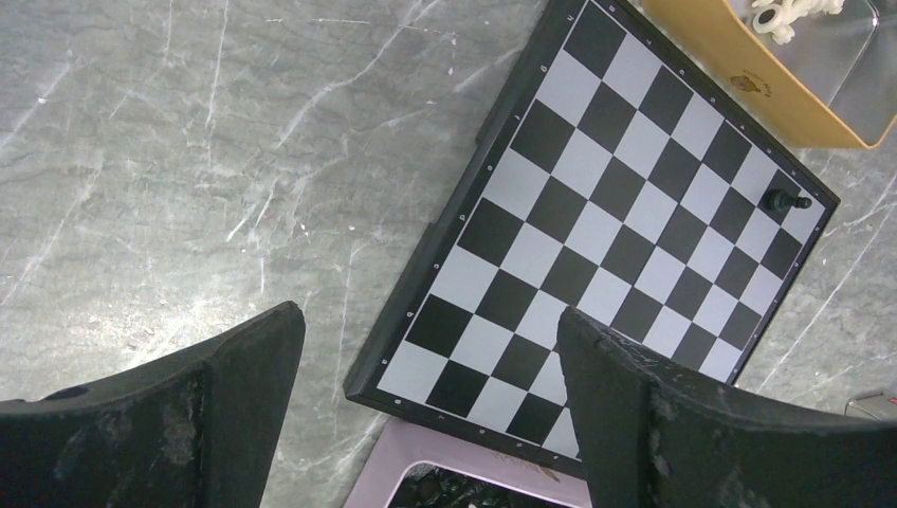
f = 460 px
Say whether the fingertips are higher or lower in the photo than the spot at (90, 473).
higher
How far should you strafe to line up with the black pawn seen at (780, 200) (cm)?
24.3 cm right
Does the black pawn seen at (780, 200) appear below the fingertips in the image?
no
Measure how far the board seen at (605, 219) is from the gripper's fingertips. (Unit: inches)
7.1 in
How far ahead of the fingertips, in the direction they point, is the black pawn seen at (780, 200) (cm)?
15.8 cm
